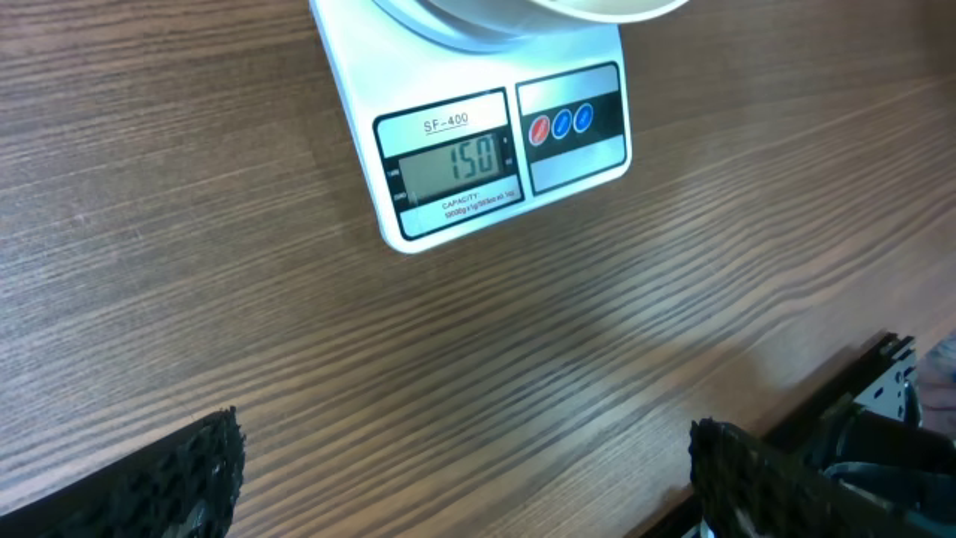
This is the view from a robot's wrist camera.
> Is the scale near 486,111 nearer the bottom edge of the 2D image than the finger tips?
No.
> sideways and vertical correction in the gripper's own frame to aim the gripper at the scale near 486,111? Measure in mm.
Move 3 mm right and 40 mm up.
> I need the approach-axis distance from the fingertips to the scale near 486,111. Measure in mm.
Still 160 mm.
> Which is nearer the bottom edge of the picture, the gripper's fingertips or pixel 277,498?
Pixel 277,498 is nearer the bottom of the picture than the gripper's fingertips.
